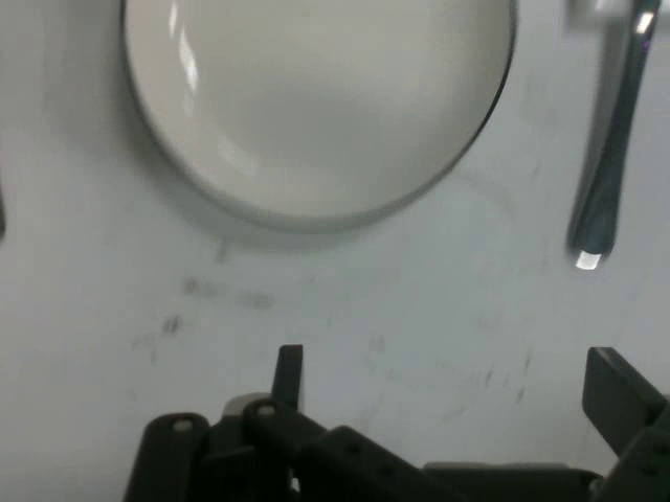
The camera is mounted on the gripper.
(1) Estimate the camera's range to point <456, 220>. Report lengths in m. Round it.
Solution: 0.32 meters
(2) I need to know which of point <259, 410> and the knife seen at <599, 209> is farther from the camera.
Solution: The knife seen at <599, 209>
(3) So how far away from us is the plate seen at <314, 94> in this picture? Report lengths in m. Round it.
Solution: 0.32 meters
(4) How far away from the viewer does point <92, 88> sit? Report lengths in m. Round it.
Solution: 0.32 meters
